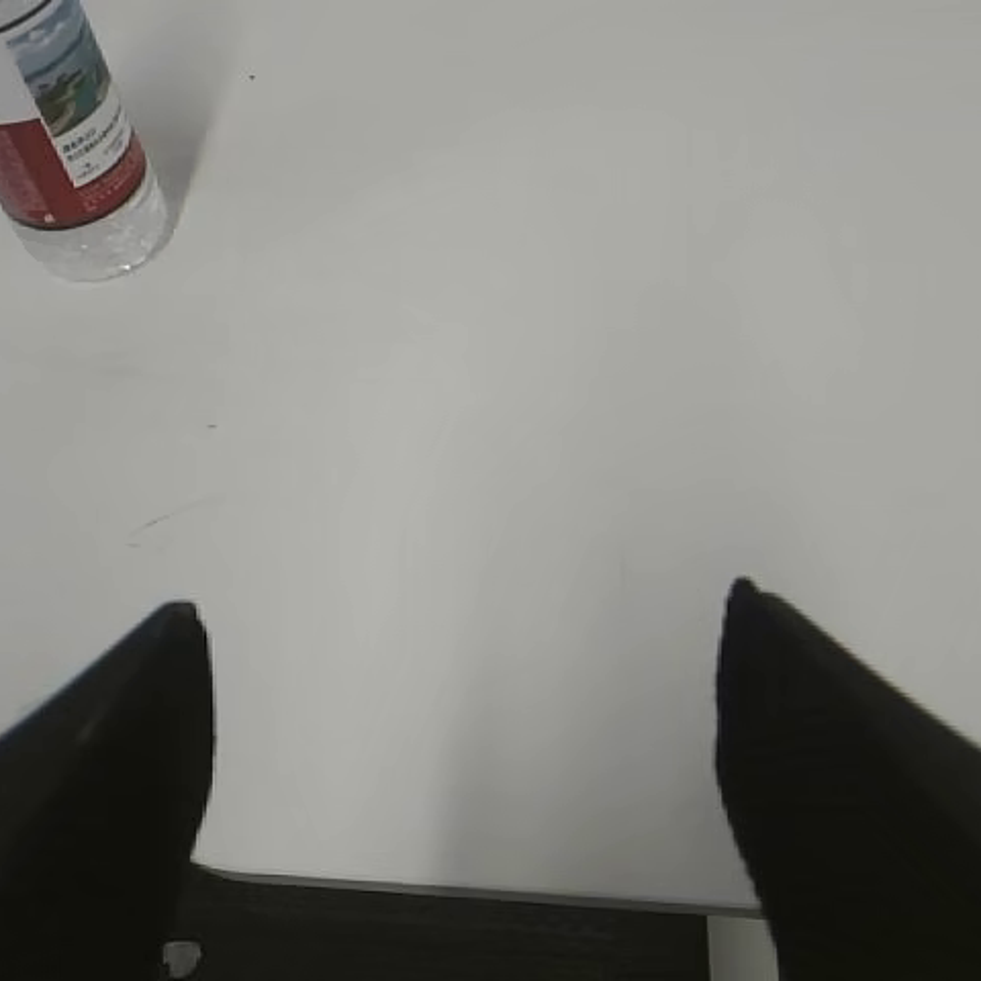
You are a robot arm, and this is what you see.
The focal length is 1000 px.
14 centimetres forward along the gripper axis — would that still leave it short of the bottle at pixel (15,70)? Yes
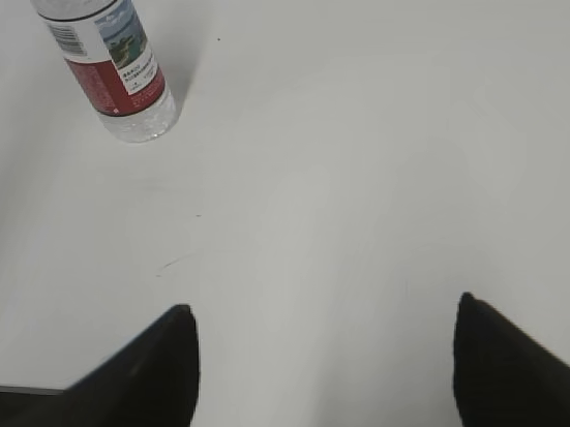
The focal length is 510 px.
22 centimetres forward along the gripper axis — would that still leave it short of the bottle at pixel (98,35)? Yes
